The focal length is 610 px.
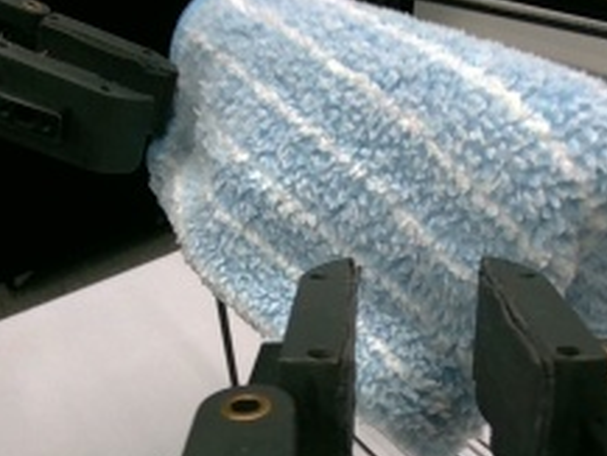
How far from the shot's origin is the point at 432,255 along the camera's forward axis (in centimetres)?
14.4

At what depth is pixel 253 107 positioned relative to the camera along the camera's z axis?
0.589 feet

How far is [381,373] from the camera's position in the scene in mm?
148

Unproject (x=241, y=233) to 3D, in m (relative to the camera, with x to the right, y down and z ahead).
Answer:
(-0.017, 0.002, 0.179)

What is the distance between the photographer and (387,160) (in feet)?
0.50

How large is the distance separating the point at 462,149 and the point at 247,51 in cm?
7.6

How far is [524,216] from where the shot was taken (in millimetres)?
129

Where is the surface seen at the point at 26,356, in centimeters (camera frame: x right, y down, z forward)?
(-20.7, 9.8, 47.4)

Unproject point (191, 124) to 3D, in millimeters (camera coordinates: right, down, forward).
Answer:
(-34, -32, 195)

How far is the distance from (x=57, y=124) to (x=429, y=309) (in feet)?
0.36

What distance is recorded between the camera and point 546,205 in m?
0.12

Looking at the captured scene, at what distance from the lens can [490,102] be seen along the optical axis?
135 mm

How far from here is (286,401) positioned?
0.223 ft

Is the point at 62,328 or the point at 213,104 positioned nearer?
the point at 213,104

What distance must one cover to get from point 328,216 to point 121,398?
0.32 meters

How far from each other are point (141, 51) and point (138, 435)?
0.938ft

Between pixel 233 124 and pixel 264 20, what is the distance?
3.1 centimetres

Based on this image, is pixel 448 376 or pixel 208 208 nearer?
pixel 448 376

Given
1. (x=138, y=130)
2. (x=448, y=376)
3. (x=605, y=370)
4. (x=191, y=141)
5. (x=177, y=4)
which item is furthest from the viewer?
(x=177, y=4)

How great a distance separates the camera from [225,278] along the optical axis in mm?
183

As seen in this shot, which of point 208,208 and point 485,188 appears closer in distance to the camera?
point 485,188

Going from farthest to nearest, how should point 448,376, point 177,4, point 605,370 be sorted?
point 177,4
point 448,376
point 605,370

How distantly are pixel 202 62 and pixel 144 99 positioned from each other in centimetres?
2.9
